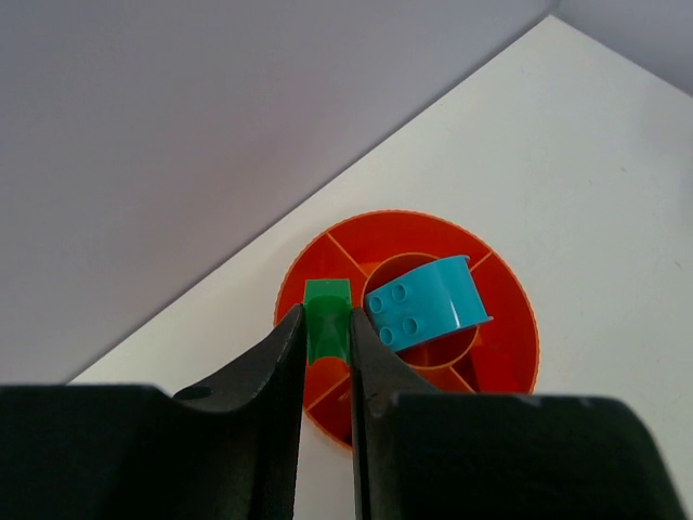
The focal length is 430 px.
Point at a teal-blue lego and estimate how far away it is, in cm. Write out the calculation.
Position in the image: (431, 302)
Opposite edges: (414, 270), (436, 337)
Size in the image = √((436 − 414)² + (337 − 270)²) = 71 px
Physical size ≈ 3.1 cm
Depth = focal length × physical size / size in the image = 430 × 3.1 / 71 = 18.8 cm
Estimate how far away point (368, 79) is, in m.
0.33
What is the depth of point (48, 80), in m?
0.15
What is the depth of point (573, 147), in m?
0.47
